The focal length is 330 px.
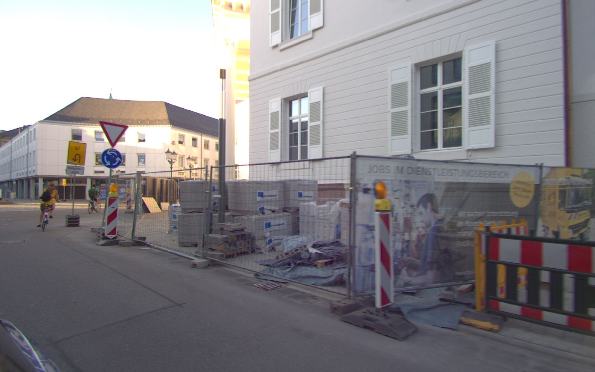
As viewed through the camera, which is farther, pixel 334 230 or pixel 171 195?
pixel 171 195

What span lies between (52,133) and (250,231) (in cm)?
5583

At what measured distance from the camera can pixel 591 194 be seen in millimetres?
6573

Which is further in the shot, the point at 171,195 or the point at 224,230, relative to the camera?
the point at 171,195

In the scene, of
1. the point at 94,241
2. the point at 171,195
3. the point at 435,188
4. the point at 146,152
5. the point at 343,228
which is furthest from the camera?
the point at 146,152

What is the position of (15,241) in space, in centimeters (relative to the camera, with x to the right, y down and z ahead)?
(-772, 148, 885)

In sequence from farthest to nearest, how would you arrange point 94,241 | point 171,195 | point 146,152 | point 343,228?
1. point 146,152
2. point 171,195
3. point 94,241
4. point 343,228

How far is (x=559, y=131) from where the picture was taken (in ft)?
25.3

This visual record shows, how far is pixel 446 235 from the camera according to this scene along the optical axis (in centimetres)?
470

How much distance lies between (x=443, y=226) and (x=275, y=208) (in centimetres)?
465

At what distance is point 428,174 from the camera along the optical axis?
15.1ft

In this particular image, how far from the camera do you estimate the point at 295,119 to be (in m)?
13.6

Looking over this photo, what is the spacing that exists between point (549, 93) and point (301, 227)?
6.68 metres

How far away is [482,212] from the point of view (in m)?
4.92

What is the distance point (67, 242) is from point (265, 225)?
18.3 ft

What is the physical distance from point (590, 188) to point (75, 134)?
6042 cm

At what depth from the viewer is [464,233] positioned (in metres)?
4.81

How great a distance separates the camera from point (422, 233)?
4559 mm

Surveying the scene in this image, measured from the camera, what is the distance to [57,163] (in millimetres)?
49571

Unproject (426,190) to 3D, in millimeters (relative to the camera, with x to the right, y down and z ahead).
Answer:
(1777, 59, 4581)

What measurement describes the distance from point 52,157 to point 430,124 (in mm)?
57066

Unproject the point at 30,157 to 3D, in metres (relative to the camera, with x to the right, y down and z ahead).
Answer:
(-43.56, -4.52, 52.76)

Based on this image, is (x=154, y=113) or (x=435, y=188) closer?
(x=435, y=188)
